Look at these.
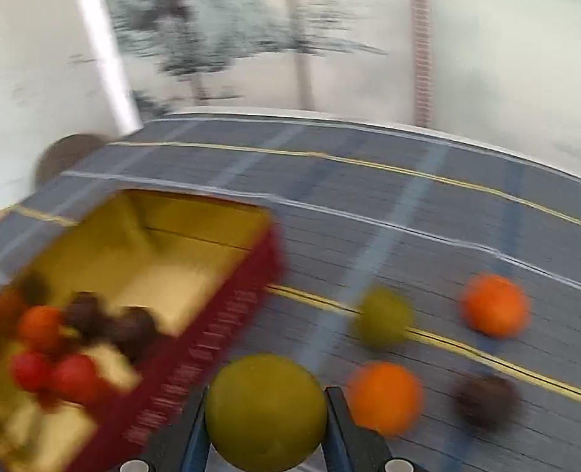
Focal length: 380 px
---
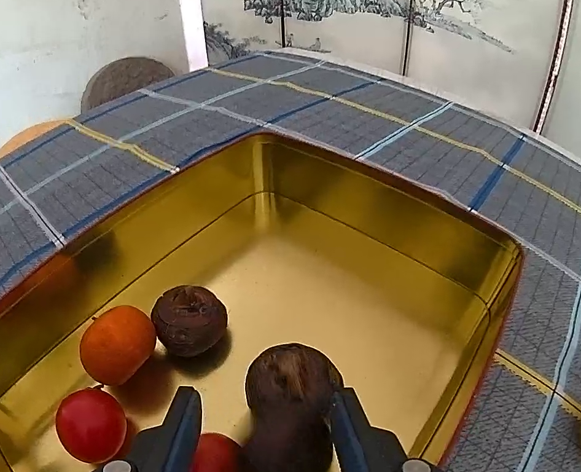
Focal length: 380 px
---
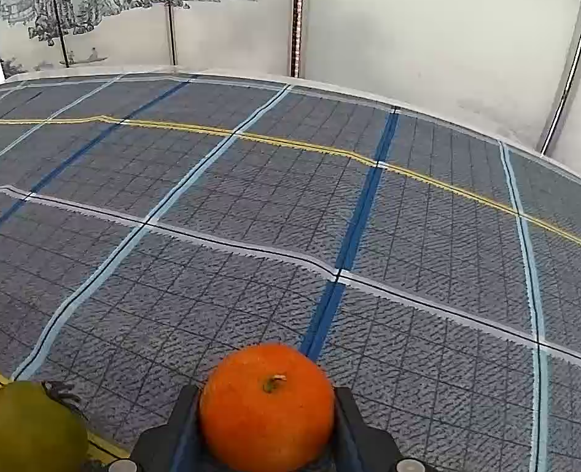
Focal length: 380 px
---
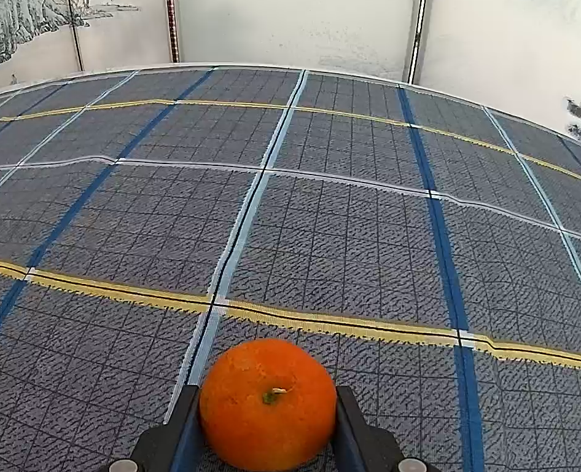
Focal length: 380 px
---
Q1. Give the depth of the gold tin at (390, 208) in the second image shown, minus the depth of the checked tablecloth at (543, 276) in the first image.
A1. -43 millimetres

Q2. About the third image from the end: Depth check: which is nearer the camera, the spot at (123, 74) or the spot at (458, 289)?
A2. the spot at (458, 289)

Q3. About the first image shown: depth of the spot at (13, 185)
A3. 1366 millimetres

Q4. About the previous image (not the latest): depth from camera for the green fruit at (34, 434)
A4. 76 millimetres

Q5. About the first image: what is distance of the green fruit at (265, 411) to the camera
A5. 89 millimetres

